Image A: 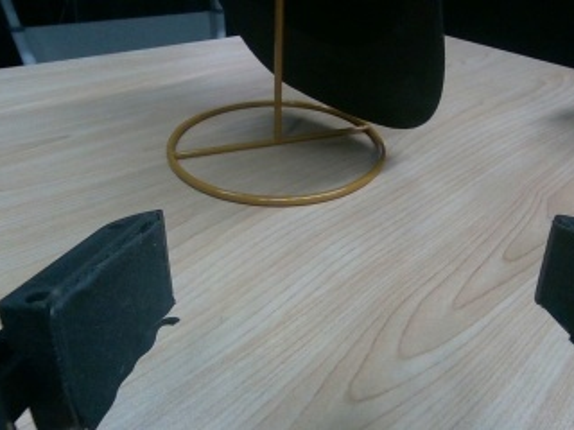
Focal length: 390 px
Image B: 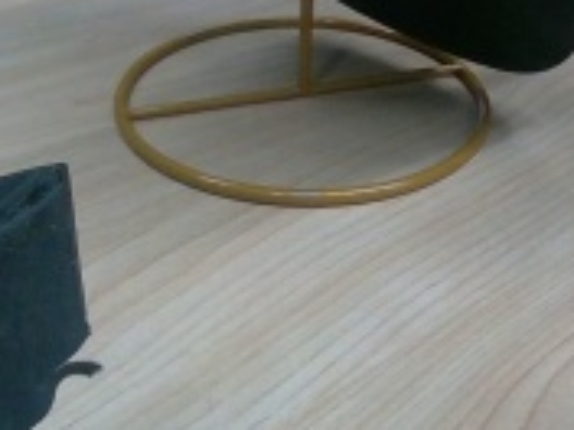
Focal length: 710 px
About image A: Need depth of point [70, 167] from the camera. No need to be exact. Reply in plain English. 269 mm from the camera.
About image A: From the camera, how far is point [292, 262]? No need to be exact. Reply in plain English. Roughly 197 mm.
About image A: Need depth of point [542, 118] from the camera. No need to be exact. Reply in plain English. Point [542, 118] sits about 350 mm away.
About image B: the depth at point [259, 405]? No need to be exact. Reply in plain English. 182 mm, roughly.
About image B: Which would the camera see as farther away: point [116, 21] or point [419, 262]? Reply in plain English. Farther: point [116, 21]
